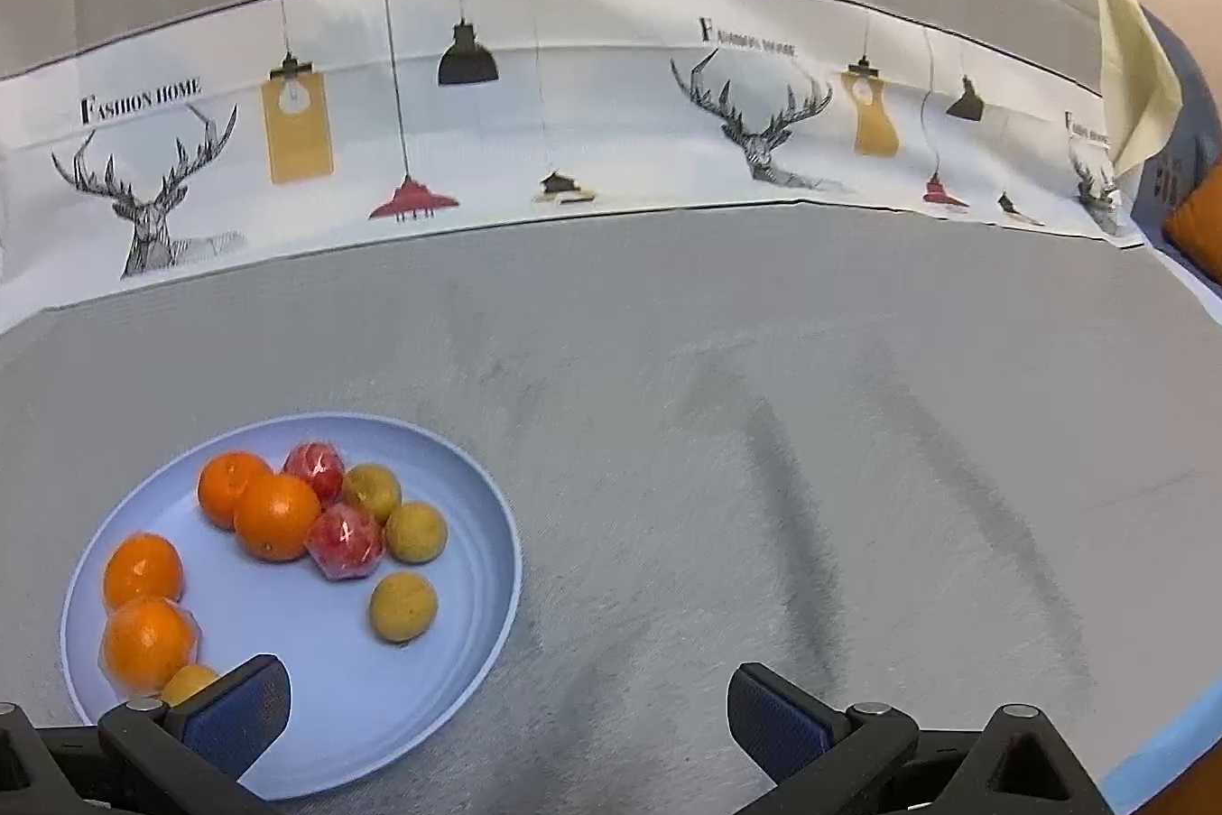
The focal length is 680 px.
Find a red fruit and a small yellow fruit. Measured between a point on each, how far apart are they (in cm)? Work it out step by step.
Red fruit: at (343, 541), depth ≈ 26.7 cm
Small yellow fruit: at (403, 603), depth ≈ 25.1 cm
Gap across the image ≈ 3.5 cm
Depth gap = 26.7 - 25.1 = 1.6 cm
Straight-line distance = √(gap across the image² + depth gap²) = √(3.5² + 1.6²) = 3.8 cm
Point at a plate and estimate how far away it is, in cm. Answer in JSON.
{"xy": [368, 700], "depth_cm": 24.2}
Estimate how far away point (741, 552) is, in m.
0.28
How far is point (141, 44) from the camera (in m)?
0.47
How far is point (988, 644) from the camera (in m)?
0.24
